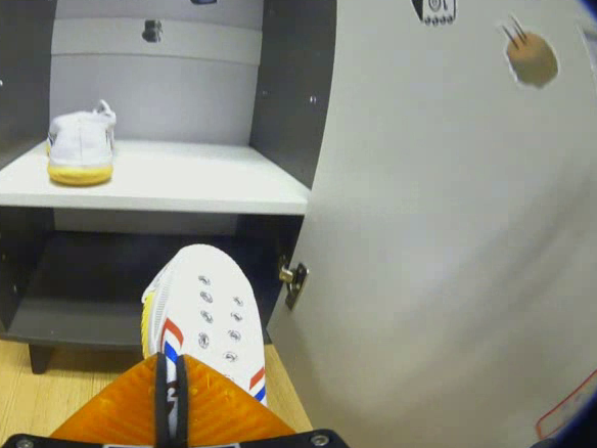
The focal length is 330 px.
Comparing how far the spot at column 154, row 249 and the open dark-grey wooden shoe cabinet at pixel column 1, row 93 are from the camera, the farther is the spot at column 154, row 249.
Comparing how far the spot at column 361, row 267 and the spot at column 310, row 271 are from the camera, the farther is the spot at column 310, row 271.
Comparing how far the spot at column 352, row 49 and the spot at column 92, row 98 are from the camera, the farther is the spot at column 92, row 98.
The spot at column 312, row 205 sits thirty-three centimetres from the camera.
